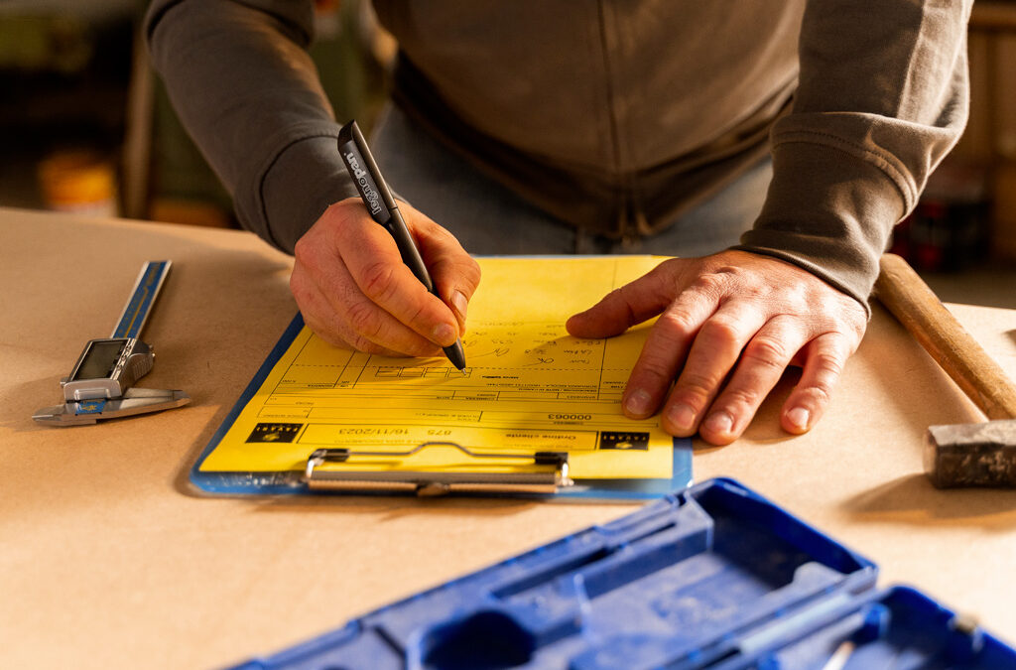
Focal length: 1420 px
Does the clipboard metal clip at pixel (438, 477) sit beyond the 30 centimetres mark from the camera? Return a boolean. true
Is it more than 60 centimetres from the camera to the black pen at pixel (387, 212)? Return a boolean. true
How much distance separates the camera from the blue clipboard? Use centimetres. 63.6
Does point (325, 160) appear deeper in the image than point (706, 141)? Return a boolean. false
